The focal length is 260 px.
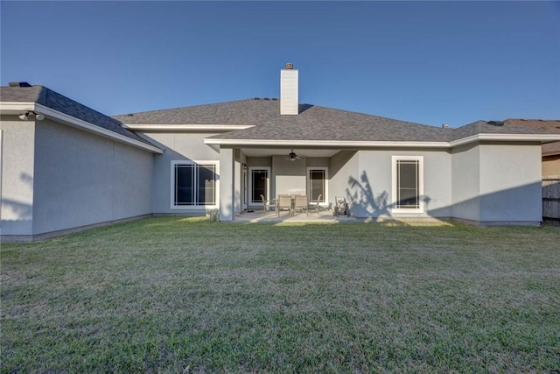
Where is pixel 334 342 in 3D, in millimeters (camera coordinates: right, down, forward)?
(498, 1410, 2357)

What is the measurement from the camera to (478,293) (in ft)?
11.1

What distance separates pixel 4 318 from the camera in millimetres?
2752

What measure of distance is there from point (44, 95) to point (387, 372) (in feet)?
31.0

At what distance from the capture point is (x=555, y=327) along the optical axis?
262 centimetres

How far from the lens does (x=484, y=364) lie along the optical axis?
6.79 ft

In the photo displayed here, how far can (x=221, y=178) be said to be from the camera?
9633 millimetres

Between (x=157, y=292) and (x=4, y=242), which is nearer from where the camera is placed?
(x=157, y=292)

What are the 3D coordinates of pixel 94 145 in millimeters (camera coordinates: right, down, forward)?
(-5841, -1298, 8172)

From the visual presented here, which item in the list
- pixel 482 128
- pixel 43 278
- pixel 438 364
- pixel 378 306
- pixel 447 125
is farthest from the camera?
pixel 447 125

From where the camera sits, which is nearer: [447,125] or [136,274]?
[136,274]

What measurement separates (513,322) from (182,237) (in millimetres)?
6491

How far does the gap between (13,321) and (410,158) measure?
1105cm

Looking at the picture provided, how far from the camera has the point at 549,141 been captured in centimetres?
873

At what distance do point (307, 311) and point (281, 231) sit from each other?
15.8 ft

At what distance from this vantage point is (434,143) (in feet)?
31.8

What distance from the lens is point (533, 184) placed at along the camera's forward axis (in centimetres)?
889

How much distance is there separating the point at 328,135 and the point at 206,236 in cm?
586

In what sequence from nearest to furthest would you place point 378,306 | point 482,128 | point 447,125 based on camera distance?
point 378,306 → point 482,128 → point 447,125

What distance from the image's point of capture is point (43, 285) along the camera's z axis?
11.8 feet

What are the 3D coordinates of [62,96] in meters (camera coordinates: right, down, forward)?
(-6.83, -2.83, 8.13)

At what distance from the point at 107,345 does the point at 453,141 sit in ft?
36.5

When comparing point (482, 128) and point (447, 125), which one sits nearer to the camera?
point (482, 128)
